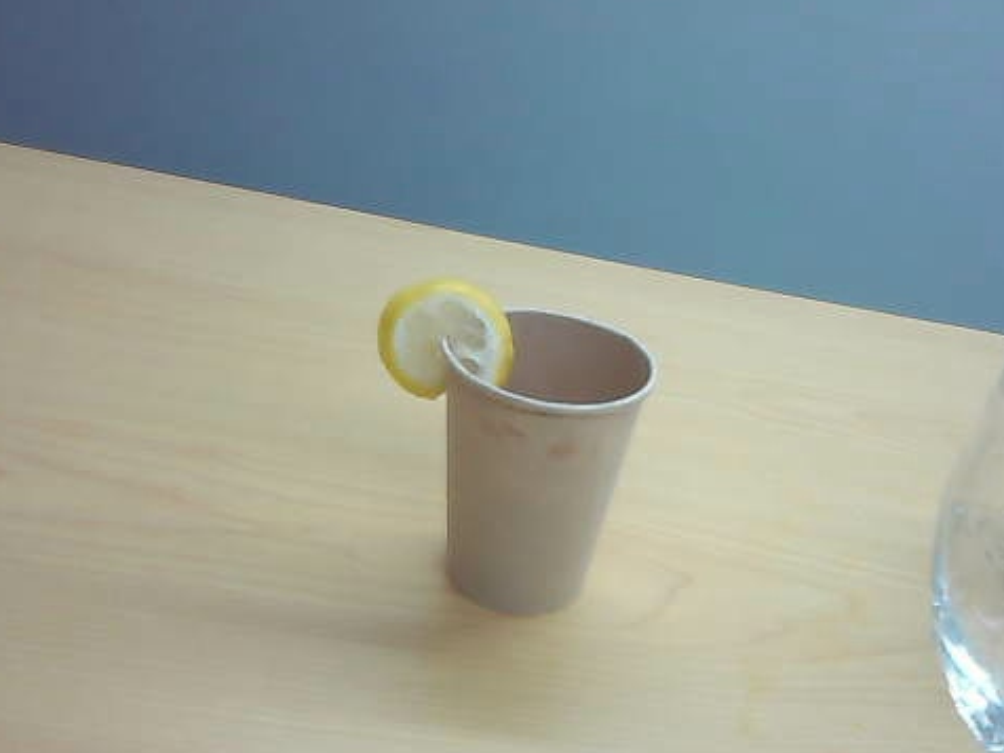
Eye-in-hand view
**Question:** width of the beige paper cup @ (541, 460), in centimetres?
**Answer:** 6.0 cm.

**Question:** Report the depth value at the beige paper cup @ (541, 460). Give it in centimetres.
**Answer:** 30.6 cm.

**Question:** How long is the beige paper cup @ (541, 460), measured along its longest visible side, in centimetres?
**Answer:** 11.1 cm.

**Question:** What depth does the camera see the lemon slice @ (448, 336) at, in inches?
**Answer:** 12.5 in.

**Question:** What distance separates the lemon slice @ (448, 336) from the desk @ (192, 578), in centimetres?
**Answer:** 12.3 cm.

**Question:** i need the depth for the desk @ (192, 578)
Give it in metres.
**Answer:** 0.332 m.

